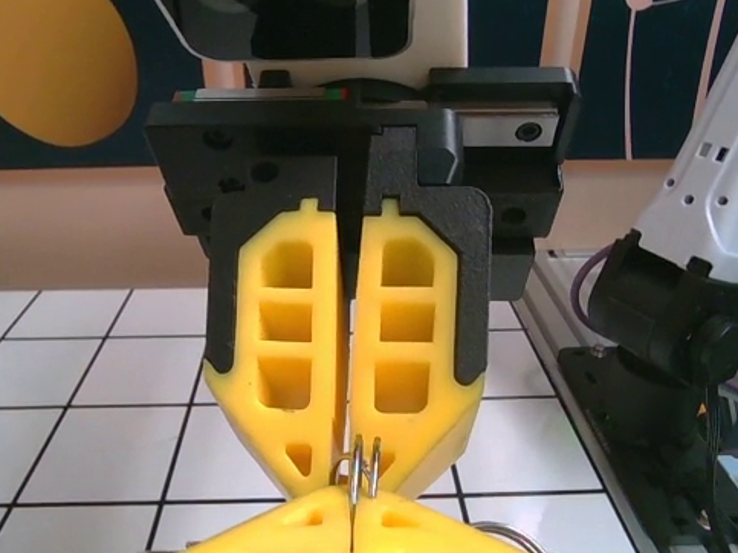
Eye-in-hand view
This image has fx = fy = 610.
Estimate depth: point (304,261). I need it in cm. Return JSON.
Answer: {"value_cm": 12.7}
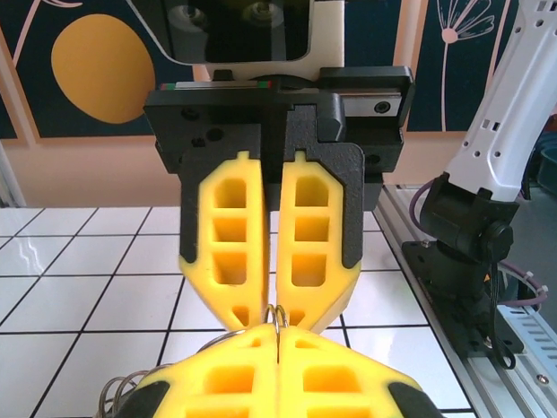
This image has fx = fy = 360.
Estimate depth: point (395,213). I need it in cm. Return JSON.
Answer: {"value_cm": 62.6}
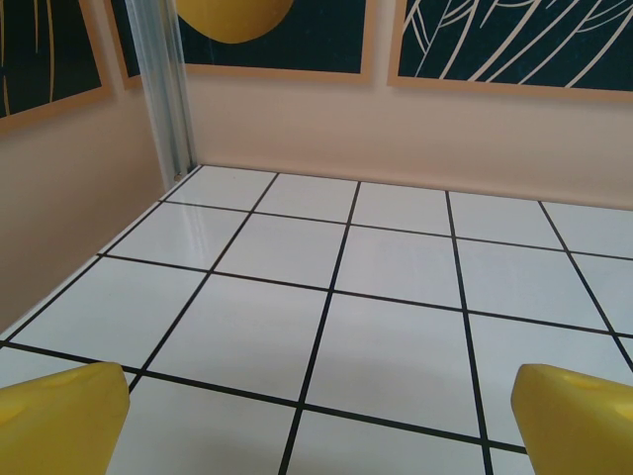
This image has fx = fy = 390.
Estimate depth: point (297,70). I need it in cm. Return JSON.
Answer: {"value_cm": 45.7}
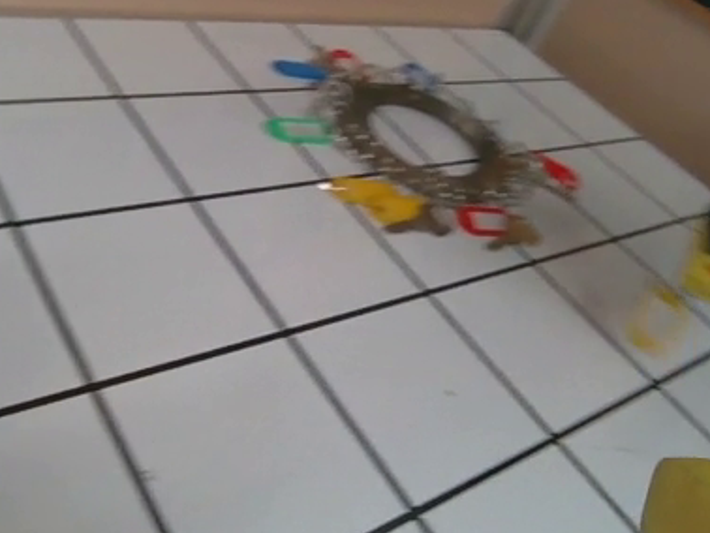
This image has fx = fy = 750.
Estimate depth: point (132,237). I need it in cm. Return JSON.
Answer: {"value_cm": 36.4}
